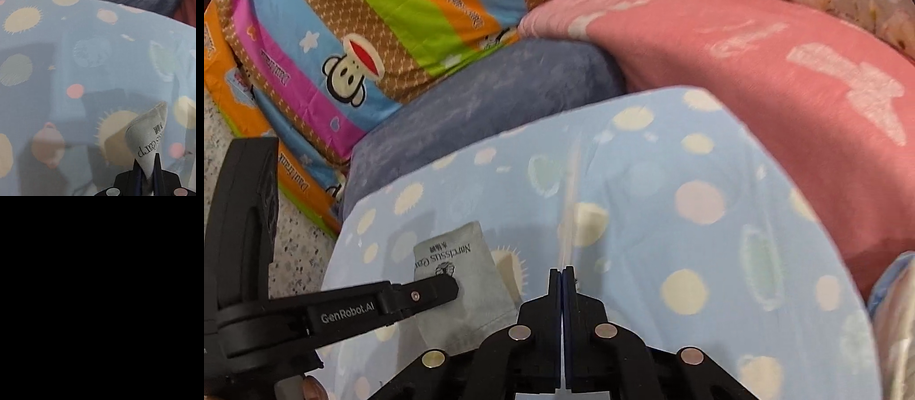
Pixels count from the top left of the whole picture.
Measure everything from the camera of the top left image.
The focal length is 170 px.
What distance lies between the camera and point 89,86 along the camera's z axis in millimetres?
203

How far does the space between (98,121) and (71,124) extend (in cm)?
2.9

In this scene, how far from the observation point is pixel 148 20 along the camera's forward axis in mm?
276

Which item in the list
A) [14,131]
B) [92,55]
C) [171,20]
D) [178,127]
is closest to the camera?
[14,131]

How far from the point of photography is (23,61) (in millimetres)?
207

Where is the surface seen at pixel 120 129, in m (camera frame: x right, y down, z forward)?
(0.024, 0.034, 0.186)

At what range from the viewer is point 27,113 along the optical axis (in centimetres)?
18.1

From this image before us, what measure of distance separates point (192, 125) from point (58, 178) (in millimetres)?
174

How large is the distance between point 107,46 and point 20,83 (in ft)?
0.40

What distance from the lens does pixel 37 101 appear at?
188mm

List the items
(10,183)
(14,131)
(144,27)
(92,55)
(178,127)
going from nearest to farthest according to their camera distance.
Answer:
(10,183), (14,131), (178,127), (92,55), (144,27)

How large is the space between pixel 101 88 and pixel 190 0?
486mm

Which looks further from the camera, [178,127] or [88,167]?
[178,127]

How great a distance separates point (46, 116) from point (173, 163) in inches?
5.98

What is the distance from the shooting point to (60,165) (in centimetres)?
16.2

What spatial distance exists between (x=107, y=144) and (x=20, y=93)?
4.52 inches

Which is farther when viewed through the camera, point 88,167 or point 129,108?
point 129,108

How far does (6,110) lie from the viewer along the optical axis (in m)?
0.18

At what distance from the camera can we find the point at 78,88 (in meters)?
0.20

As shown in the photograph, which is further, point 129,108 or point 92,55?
point 92,55

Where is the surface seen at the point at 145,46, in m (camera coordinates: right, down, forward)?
(0.067, -0.079, 0.245)

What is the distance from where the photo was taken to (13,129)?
17.1 cm

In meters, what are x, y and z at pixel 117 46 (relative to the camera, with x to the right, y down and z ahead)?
(0.024, -0.071, 0.236)
